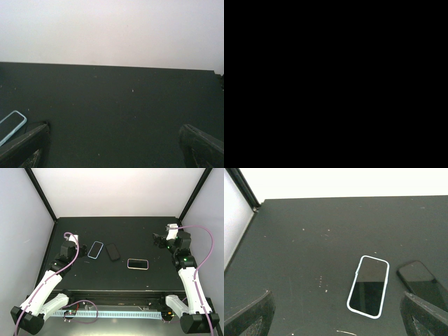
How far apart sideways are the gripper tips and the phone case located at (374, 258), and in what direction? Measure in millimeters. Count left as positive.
-100
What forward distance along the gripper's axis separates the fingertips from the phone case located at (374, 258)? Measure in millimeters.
261
